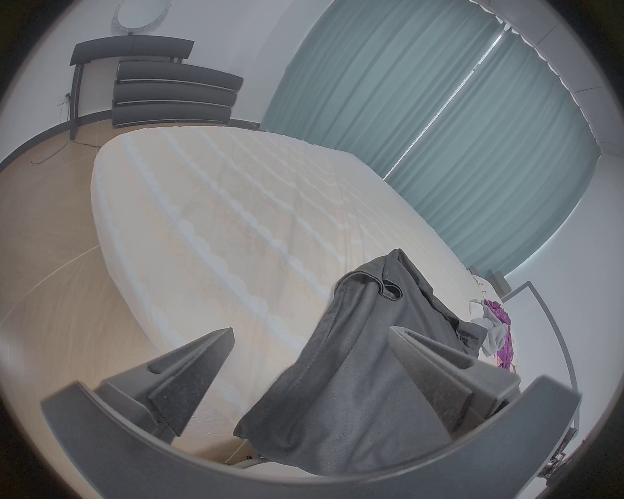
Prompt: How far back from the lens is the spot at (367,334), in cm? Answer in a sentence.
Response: Looking through the camera, the spot at (367,334) is about 19.0 cm away.

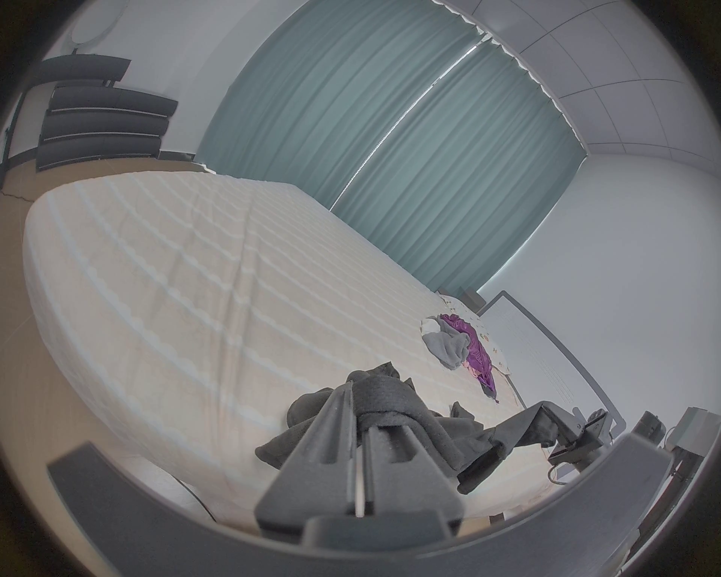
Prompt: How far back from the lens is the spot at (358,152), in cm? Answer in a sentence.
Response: Looking through the camera, the spot at (358,152) is about 142.1 cm away.

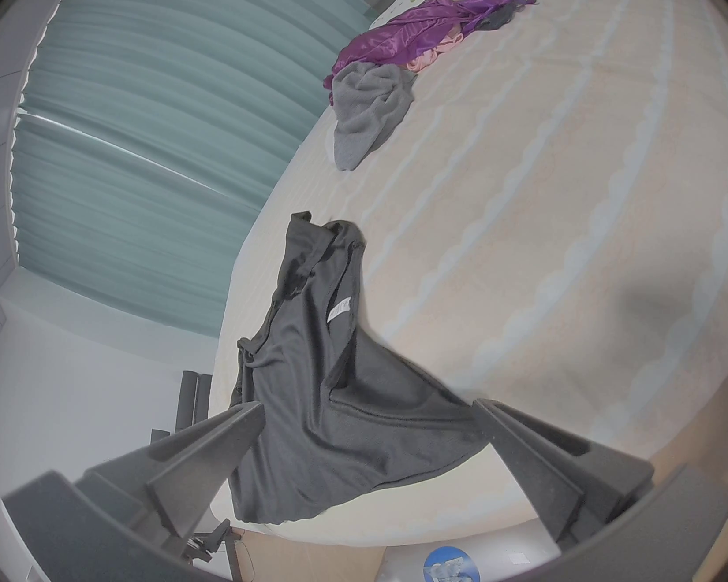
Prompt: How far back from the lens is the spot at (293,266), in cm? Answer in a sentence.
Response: Looking through the camera, the spot at (293,266) is about 34.3 cm away.

